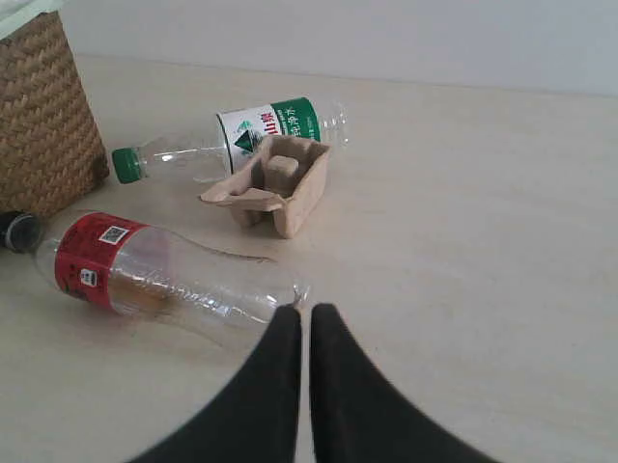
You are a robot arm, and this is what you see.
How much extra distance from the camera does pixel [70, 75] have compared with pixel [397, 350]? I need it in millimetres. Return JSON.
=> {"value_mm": 98}
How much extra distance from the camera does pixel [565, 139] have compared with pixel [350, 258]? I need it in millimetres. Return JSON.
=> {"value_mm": 138}
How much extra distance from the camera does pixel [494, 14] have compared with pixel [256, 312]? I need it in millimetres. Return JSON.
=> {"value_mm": 259}
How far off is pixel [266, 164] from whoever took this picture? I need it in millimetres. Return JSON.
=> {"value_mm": 411}
